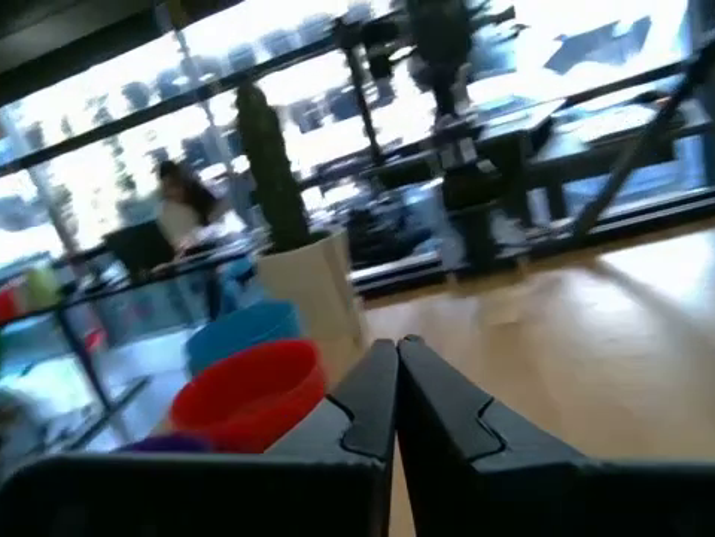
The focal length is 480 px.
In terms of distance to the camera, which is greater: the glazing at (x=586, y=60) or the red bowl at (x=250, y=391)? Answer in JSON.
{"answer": "glazing"}
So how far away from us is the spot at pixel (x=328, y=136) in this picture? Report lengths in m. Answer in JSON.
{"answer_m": 3.427}
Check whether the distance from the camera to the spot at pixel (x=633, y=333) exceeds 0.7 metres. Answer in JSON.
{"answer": false}
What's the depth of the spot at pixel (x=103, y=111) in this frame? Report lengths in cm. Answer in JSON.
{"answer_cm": 353.1}
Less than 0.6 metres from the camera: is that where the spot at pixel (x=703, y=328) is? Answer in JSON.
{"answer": true}
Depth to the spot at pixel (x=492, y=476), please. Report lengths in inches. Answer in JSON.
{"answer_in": 2.0}
